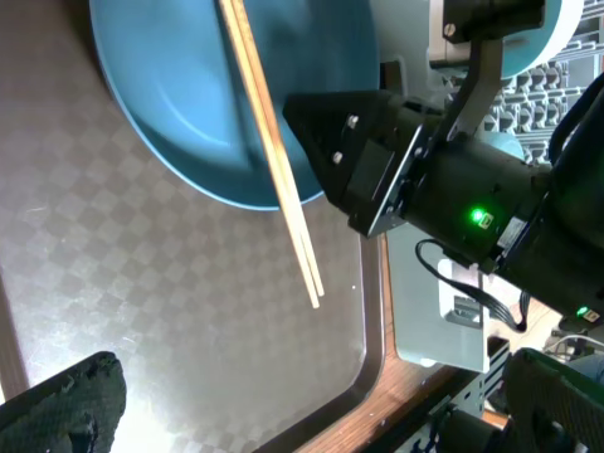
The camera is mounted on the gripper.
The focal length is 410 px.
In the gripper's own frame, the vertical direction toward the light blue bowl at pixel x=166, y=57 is up.
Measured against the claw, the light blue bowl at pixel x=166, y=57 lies left.
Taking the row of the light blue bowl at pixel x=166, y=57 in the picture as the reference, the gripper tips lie below it.
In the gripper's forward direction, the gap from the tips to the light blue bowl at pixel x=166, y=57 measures 0.201 metres.
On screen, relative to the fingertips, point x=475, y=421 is lower.
